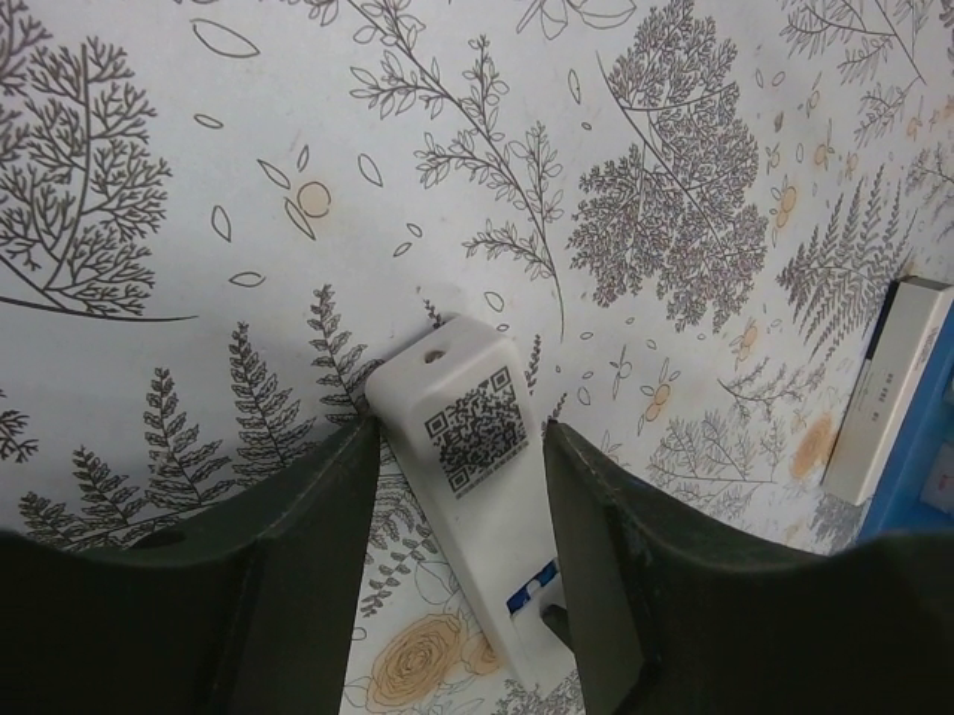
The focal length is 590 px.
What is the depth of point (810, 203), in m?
0.249
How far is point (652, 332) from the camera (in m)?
0.213
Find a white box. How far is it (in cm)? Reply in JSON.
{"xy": [902, 341], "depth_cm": 34.5}
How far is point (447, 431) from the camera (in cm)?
13.9
